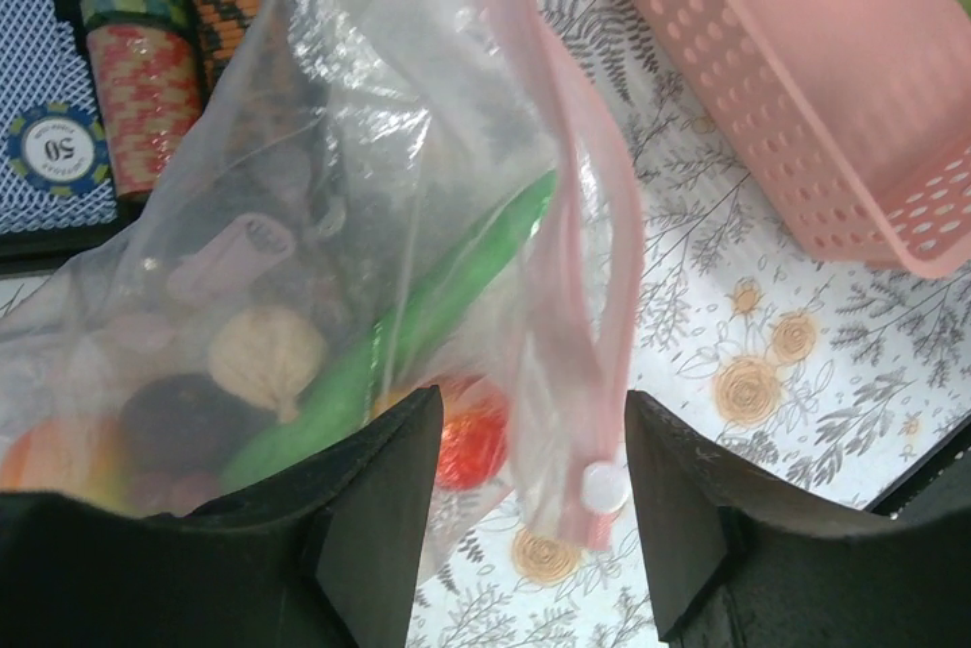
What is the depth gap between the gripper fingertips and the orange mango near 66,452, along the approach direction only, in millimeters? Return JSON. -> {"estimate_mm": 48}
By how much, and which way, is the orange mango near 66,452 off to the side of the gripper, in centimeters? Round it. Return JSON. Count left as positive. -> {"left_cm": 22}
